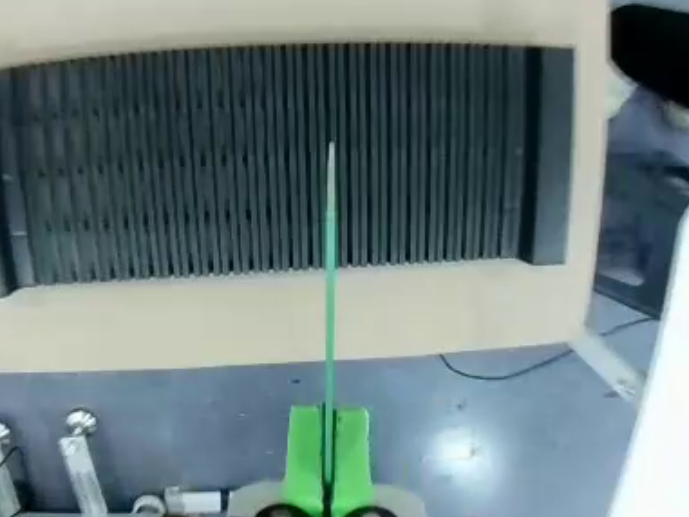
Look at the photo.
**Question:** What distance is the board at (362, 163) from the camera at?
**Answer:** 49.5 cm.

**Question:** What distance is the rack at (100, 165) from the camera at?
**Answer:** 46.6 cm.

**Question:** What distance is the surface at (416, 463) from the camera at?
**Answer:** 171.3 cm.

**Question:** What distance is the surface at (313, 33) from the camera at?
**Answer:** 48.1 cm.

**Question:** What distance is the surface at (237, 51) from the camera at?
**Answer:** 45.6 cm.

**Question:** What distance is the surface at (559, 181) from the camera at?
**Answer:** 49.9 cm.

